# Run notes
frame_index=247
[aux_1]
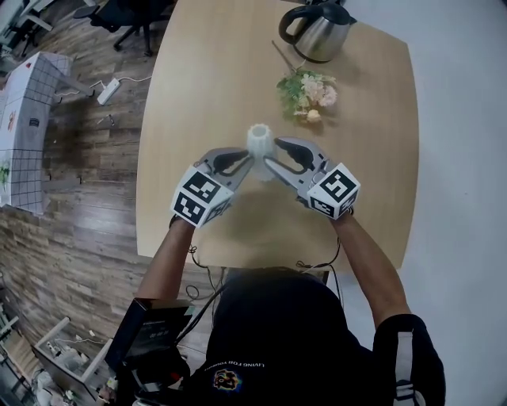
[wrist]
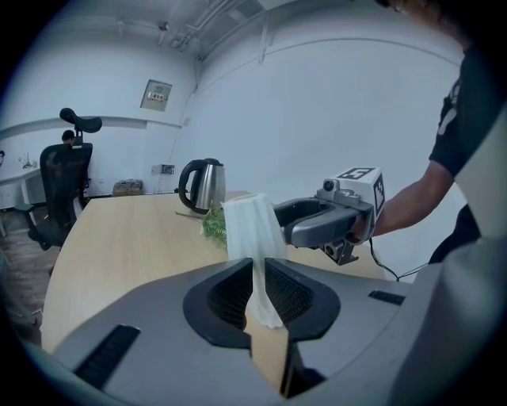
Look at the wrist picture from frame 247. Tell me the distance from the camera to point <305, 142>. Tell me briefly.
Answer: 65cm.
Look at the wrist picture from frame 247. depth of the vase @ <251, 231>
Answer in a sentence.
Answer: The depth is 11cm.
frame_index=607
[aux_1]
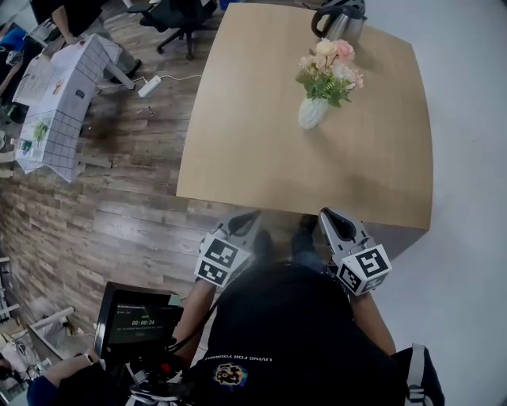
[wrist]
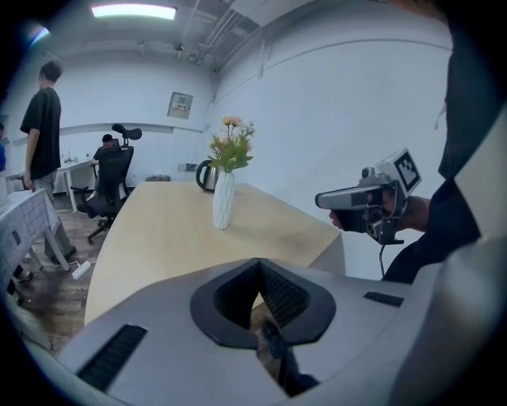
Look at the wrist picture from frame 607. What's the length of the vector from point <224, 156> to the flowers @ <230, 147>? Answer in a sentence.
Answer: That's roughly 3cm.
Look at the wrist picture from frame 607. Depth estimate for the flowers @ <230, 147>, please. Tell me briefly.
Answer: Roughly 32cm from the viewpoint.
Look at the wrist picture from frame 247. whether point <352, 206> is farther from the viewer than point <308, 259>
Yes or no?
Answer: No.
